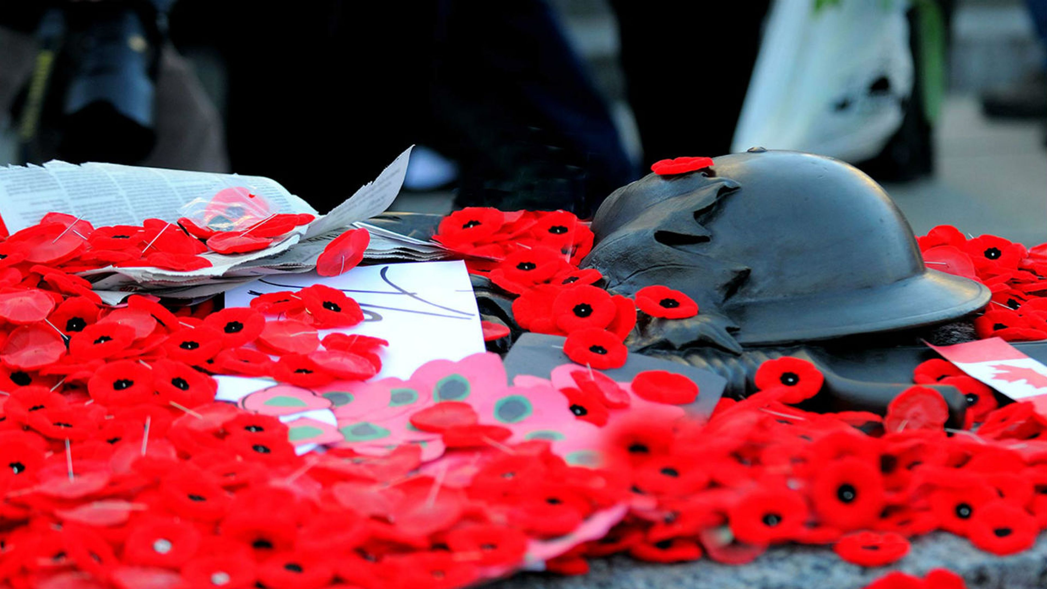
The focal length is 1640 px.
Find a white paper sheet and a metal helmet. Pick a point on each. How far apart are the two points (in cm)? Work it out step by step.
White paper sheet: pixel (399, 309), depth ≈ 124.1 cm
Metal helmet: pixel (777, 248), depth ≈ 122.0 cm
Difference in the image plane ≈ 28.7 cm
Depth difference = 124.1 − 122.0 = 2.1 cm
Total distance = √(difference in the image plane² + depth difference²) = √(28.7² + 2.1²) = 28.8 cm
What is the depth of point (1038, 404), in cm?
114.8
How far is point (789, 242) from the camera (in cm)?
122.1
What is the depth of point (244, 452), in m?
1.06
